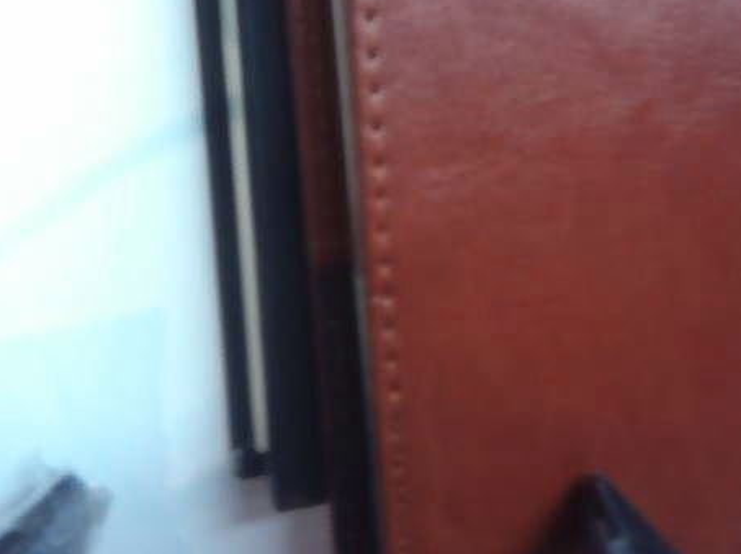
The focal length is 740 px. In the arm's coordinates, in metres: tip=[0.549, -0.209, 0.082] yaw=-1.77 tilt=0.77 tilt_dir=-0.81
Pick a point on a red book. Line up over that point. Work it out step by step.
Red book: pixel (630, 172)
Where the gripper would land: (296, 481)
Offset right in the image ≈ 0.037 m
Offset up in the image ≈ 0.044 m
Image right, in the arm's axes = (cos(yaw), sin(yaw)) = (cos(-1.77), sin(-1.77)) = (-0.198, -0.980)
Image up, in the arm's axes = (-sin(yaw), cos(yaw)) = (0.980, -0.198)
Move = offset right × image right + offset up × image up = 0.037 × (-0.198, -0.980) + 0.044 × (0.980, -0.198) = (0.036, -0.045) m
Goal = tip + move = (0.549, -0.209) + (0.036, -0.045) = (0.585, -0.254) m
Distance to move = √(0.036² + (-0.045)²) = 0.058 m
Lined up before the move (within 0.02 m)? 0.058 ≥ 0.02, so no
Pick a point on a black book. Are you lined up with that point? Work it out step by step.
Black book: pixel (285, 301)
Where the gripper would land: (296, 481)
Offset right in the image ≈ -0.004 m
Offset up in the image ≈ 0.026 m
Image right, in the arm's axes = (cos(yaw), sin(yaw)) = (cos(-1.77), sin(-1.77)) = (-0.198, -0.980)
Image up, in the arm's axes = (-sin(yaw), cos(yaw)) = (0.980, -0.198)
Move = offset right × image right + offset up × image up = -0.004 × (-0.198, -0.980) + 0.026 × (0.980, -0.198) = (0.026, -0.001) m
Goal = tip + move = (0.549, -0.209) + (0.026, -0.001) = (0.575, -0.210) m
Distance to move = √(0.026² + (-0.001)²) = 0.026 m
Lined up (within 0.02 m)? 0.026 ≥ 0.02, so no
